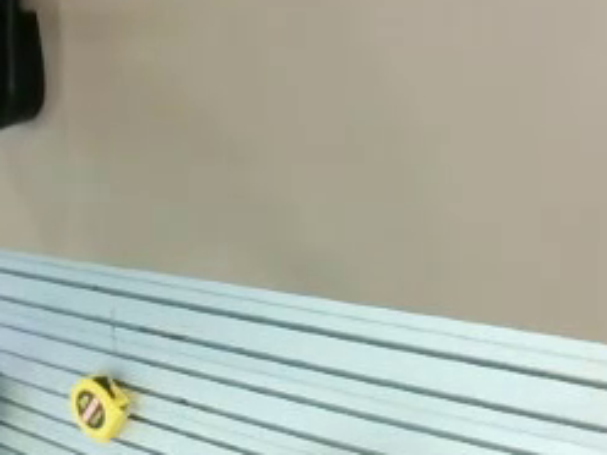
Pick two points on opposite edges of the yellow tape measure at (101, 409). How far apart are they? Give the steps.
Real size: about 6.2 cm
Edge pixels: (77, 385), (122, 430)
Size in the image = sqrt((122 - 77)^2 + (430 - 385)^2) = 64 px
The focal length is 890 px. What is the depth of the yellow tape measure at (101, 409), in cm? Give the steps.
Depth = focal length * real size / size in the image = 890 * 6.2 / 64 = 86.2 cm
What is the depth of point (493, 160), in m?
0.406
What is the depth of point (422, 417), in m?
0.627
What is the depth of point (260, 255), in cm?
50.8
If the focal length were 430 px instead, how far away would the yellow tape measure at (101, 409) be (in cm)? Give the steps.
Depth = focal length * real size / size in the image = 430 * 6.2 / 64 = 41.7 cm
